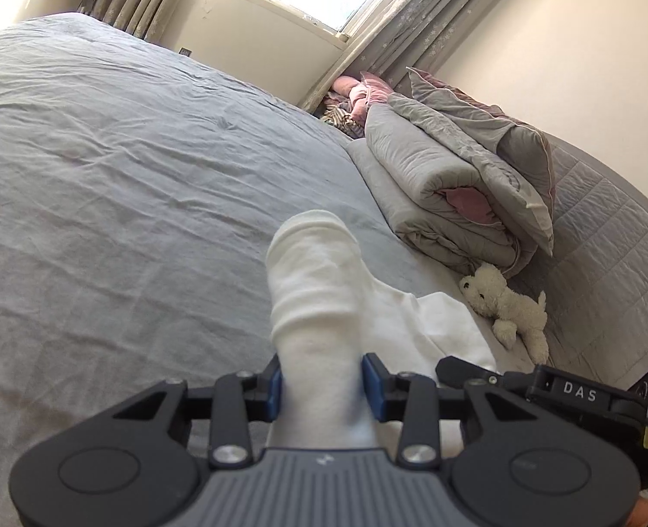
Comparing how far point (394, 191) and point (404, 44) are from the camera, the farther is point (404, 44).
Comparing how far point (432, 440) and point (589, 258) are from the camera, the farther is point (589, 258).
Comparing how far point (429, 37) and point (542, 361) are from the camera, the nearer is point (542, 361).
The camera is separated from point (342, 146) by 1.220 m.
distance from point (404, 44) to point (394, 191) is roughly 1.855 m
distance from point (542, 361) to point (432, 440) is roughly 0.853 m
The distance of point (429, 37) from point (589, 258) is about 2.042 m.
